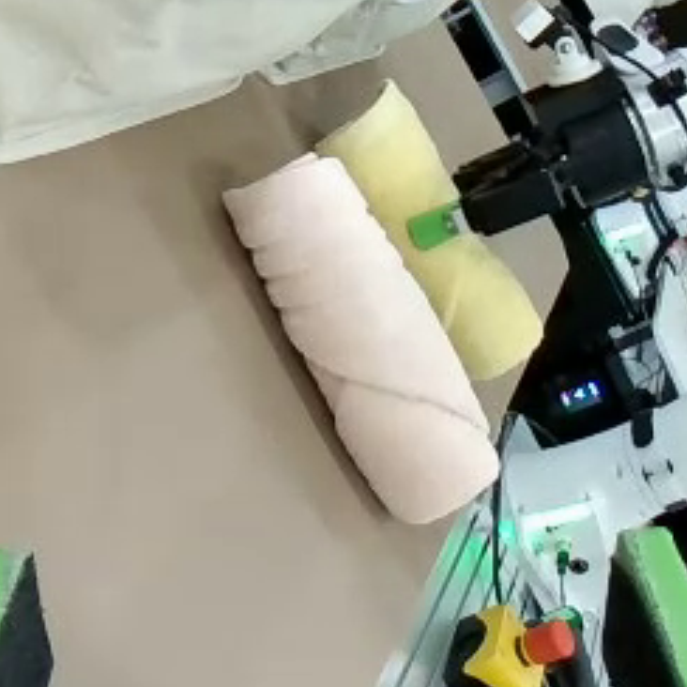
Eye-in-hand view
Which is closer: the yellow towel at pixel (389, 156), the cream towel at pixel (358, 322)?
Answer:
the cream towel
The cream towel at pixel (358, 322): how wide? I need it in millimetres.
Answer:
approx. 76 mm
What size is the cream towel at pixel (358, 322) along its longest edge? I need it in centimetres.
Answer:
approx. 20.8 cm
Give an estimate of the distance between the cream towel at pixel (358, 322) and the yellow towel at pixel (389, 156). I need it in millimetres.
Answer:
approx. 188 mm
